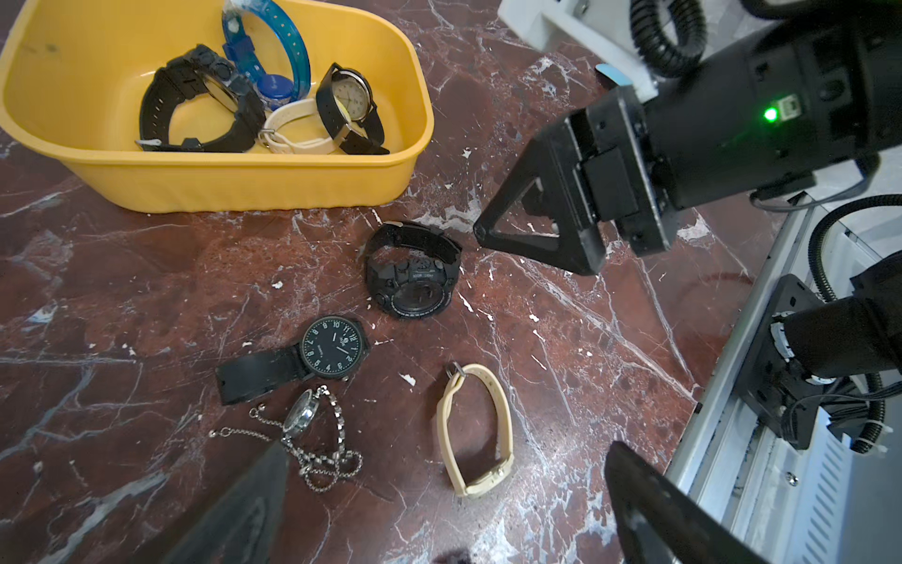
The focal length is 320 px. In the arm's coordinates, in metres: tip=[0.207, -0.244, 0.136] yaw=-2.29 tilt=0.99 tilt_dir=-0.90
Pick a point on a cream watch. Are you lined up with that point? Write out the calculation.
Cream watch: at (468, 490)
Going straight down, the gripper lands at: (397, 462)
Gap right in the picture ≈ 0.038 m
Gap up in the picture ≈ -0.013 m
Picture right, in the arm's axes = (cos(yaw), sin(yaw)) = (cos(-2.29), sin(-2.29)) = (-0.659, -0.752)
Picture up, in the arm's axes = (-sin(yaw), cos(yaw)) = (0.752, -0.659)
Move = gap right × picture right + gap up × picture up = 0.038 × (-0.659, -0.752) + (-0.013) × (0.752, -0.659) = (-0.035, -0.020) m
Goal = tip + move = (0.207, -0.244) + (-0.035, -0.020) = (0.172, -0.264) m
Distance to move = √((-0.035)² + (-0.020)²) = 0.040 m
Lined up (within 0.02 m)? 0.040 ≥ 0.02, so no
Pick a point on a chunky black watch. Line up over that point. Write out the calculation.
Chunky black watch: at (330, 351)
Going straight down, the gripper lands at: (397, 462)
Gap right in the picture ≈ -0.051 m
Gap up in the picture ≈ 0.061 m
Picture right, in the arm's axes = (cos(yaw), sin(yaw)) = (cos(-2.29), sin(-2.29)) = (-0.659, -0.752)
Picture up, in the arm's axes = (-sin(yaw), cos(yaw)) = (0.752, -0.659)
Move = gap right × picture right + gap up × picture up = -0.051 × (-0.659, -0.752) + 0.061 × (0.752, -0.659) = (0.079, -0.002) m
Goal = tip + move = (0.207, -0.244) + (0.079, -0.002) = (0.286, -0.246) m
Distance to move = √(0.079² + (-0.002)²) = 0.079 m
Lined up already (within 0.02 m)? 0.079 ≥ 0.02, so no
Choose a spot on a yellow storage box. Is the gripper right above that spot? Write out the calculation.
Yellow storage box: at (86, 51)
Going straight down, the gripper lands at: (397, 462)
Gap right in the picture ≈ -0.241 m
Gap up in the picture ≈ 0.238 m
Picture right, in the arm's axes = (cos(yaw), sin(yaw)) = (cos(-2.29), sin(-2.29)) = (-0.659, -0.752)
Picture up, in the arm's axes = (-sin(yaw), cos(yaw)) = (0.752, -0.659)
Move = gap right × picture right + gap up × picture up = -0.241 × (-0.659, -0.752) + 0.238 × (0.752, -0.659) = (0.338, 0.024) m
Goal = tip + move = (0.207, -0.244) + (0.338, 0.024) = (0.545, -0.220) m
Distance to move = √(0.338² + 0.024²) = 0.339 m
Lined up (within 0.02 m)? 0.339 ≥ 0.02, so no
